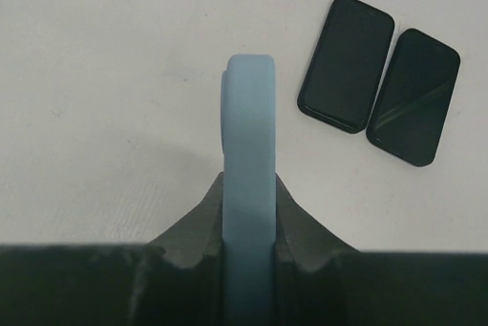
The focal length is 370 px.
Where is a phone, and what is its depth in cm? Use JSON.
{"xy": [349, 59], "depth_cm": 39.6}
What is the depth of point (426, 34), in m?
0.42
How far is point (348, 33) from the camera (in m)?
0.40
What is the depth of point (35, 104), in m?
0.33
